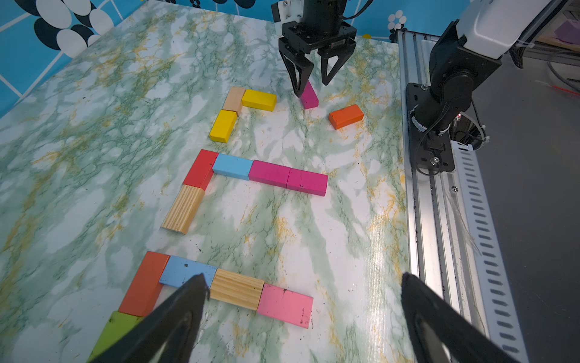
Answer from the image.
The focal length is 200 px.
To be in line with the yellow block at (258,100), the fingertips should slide 0.077 m left.
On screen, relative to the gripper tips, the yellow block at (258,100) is higher.
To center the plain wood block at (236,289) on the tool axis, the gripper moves 0.073 m left and 0.136 m down.
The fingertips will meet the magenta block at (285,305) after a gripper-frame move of 0.016 m left, 0.147 m down and 0.080 m forward.
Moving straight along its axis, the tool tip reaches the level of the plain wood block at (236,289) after 0.091 m.
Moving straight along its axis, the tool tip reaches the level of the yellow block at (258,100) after 0.341 m.
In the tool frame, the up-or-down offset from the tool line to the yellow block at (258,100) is 0.024 m up.
